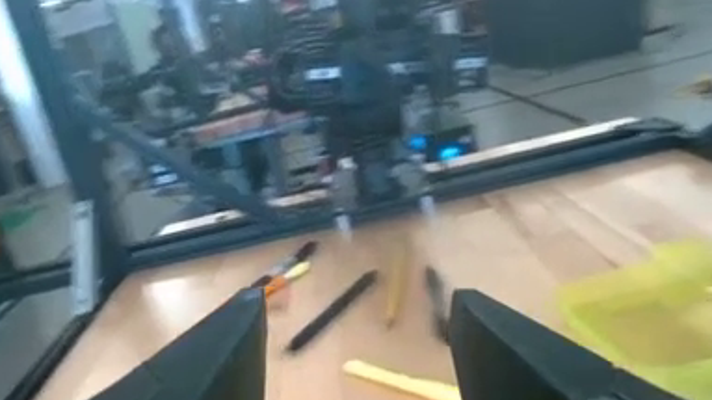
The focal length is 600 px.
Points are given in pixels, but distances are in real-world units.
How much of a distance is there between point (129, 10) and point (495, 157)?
3628 millimetres

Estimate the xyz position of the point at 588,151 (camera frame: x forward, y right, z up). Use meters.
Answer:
(0.778, 0.290, 0.060)

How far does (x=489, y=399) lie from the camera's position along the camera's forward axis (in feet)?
0.29

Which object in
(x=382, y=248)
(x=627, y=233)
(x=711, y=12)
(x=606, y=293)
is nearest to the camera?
(x=606, y=293)

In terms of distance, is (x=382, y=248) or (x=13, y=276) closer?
(x=382, y=248)

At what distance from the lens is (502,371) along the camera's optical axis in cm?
8.3

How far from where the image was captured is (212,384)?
0.07 metres

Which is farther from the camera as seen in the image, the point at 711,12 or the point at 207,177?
the point at 711,12

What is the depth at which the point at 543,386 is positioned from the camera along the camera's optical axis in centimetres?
7.2

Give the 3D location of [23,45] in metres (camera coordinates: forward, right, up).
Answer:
(0.668, -0.387, 0.179)

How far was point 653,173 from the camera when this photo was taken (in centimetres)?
69.6

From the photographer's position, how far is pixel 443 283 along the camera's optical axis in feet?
1.81

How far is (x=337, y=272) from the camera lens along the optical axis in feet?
2.05

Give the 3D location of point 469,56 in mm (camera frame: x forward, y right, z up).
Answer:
(600, 109, 140)

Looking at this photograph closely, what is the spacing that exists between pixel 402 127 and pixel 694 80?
3.70 metres

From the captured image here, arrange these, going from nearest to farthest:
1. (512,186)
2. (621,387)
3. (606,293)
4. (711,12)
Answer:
(621,387), (606,293), (512,186), (711,12)

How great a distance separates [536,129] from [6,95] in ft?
11.81

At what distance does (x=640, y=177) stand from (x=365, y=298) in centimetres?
36.0

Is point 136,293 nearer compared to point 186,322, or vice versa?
point 186,322

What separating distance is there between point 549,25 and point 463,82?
448.6cm

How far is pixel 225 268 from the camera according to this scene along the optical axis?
2.306ft

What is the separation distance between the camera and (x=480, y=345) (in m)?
0.09

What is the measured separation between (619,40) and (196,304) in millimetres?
4811
